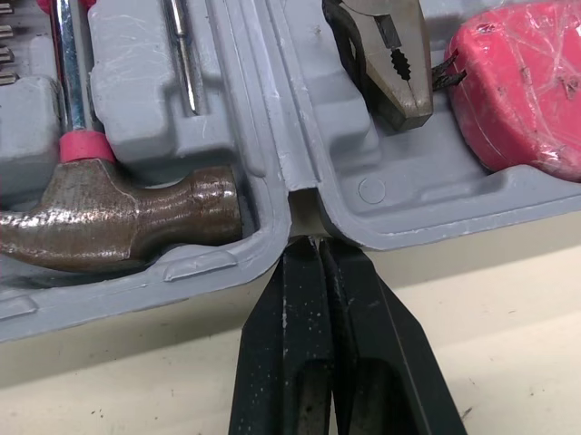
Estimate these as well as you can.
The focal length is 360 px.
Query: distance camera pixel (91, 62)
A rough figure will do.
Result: about 95 mm
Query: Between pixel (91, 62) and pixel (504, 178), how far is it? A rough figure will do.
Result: about 116 mm
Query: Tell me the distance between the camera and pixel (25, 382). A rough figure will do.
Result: about 90 mm
